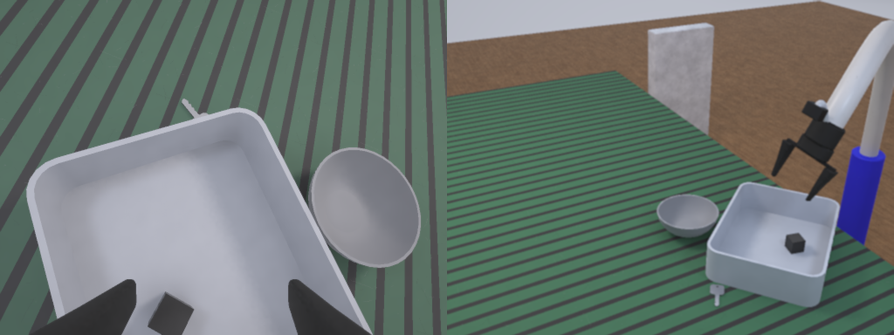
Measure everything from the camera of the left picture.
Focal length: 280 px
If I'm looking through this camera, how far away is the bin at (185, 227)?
About 30.6 cm.
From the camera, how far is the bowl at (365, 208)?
It's about 36.0 cm away.
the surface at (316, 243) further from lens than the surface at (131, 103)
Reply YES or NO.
NO.
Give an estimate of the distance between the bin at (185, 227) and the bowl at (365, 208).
Just about 22.8 cm.
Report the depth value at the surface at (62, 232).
The depth is 26.6 cm.
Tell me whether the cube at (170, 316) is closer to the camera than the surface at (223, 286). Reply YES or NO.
YES.
